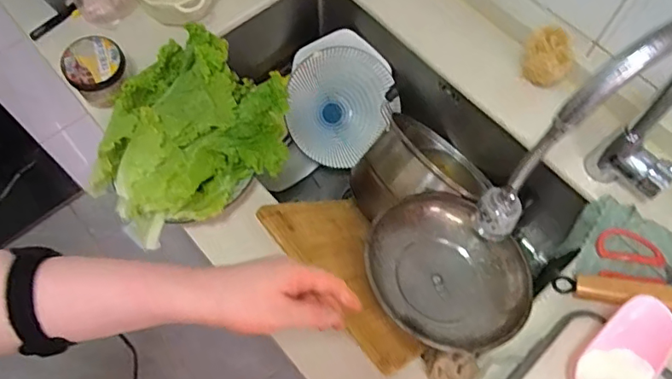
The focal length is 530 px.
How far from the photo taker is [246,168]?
2.298 feet

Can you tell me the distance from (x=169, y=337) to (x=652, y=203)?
4.039 ft

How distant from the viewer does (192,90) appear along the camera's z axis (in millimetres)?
660

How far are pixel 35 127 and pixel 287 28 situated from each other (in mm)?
759

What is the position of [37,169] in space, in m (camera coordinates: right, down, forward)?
(-0.938, -0.063, 1.666)

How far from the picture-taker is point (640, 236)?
0.697 metres

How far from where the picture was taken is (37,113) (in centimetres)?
130.7

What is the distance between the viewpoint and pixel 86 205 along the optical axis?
165.8 centimetres

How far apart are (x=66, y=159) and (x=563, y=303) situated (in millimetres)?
1332

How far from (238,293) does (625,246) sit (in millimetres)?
536

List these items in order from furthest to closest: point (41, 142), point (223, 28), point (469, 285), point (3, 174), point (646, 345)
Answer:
point (3, 174)
point (41, 142)
point (223, 28)
point (469, 285)
point (646, 345)

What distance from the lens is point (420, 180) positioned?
79.1cm

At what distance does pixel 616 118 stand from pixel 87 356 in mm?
1382

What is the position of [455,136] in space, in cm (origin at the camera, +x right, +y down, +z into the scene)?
(20.5, -9.1, 90.6)

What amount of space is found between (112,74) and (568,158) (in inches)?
26.34

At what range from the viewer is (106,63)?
2.436 ft

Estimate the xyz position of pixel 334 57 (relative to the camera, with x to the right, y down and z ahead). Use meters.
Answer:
(-0.002, -0.232, 0.930)

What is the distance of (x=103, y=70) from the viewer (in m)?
0.737

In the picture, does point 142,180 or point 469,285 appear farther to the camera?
point 469,285

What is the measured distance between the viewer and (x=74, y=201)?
1640 mm

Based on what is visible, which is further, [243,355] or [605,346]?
[243,355]

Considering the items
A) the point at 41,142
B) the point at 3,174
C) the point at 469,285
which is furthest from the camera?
the point at 3,174

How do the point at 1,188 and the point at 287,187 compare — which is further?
the point at 1,188
